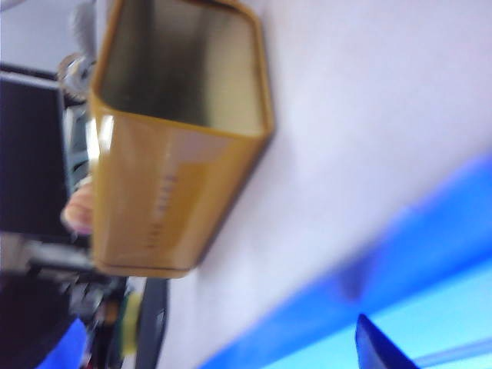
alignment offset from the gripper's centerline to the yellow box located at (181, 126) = 1.4 cm left, 3.9 cm up
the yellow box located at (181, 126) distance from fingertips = 5.9 cm
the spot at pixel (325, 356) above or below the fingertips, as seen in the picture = below
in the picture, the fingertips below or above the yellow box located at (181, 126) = below
